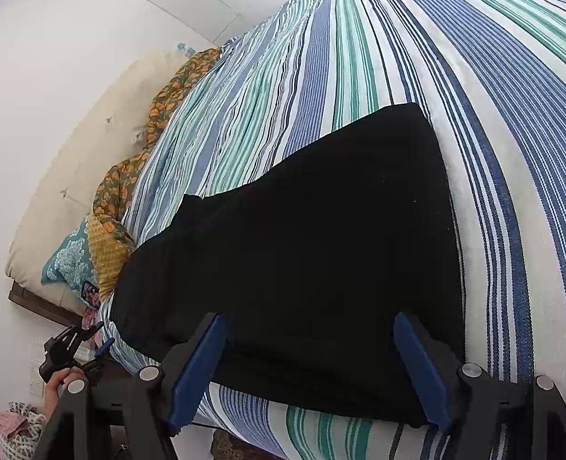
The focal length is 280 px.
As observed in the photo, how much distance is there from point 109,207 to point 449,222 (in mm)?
993

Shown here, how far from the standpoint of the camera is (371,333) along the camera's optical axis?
11.8 cm

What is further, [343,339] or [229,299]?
[229,299]

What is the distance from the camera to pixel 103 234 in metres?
0.73

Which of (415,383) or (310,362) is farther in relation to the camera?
(310,362)

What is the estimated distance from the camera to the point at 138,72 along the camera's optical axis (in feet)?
4.45

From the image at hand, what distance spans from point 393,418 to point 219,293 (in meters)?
0.17

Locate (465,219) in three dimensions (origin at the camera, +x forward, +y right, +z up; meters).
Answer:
(0.111, 0.086, 0.006)

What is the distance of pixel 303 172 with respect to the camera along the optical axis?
0.20 m

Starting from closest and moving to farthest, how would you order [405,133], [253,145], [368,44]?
[405,133] → [368,44] → [253,145]

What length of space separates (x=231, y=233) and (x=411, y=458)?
224 millimetres

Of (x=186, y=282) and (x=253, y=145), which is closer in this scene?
(x=186, y=282)

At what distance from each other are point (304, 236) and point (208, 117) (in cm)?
69.2

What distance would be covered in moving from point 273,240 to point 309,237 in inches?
1.42

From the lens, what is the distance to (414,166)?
0.455ft

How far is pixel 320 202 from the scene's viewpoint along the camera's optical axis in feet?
0.58

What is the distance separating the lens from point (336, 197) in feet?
0.55

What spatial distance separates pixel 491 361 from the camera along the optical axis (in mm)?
74

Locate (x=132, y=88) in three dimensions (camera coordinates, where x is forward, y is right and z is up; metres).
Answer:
(1.296, -0.891, 0.822)

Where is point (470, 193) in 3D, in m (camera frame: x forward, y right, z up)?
(0.114, 0.091, 0.019)

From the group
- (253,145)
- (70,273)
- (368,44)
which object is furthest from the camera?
(70,273)

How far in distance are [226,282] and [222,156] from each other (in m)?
0.33

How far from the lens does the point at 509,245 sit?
0.287ft
